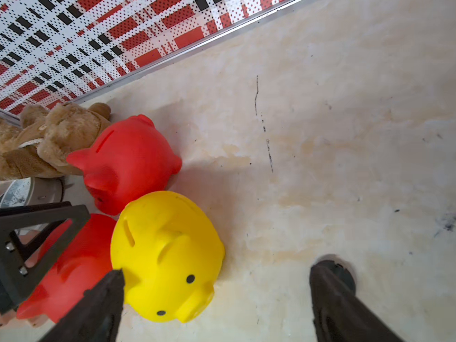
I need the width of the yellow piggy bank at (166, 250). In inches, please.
3.8 in
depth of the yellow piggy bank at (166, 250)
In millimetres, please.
180 mm
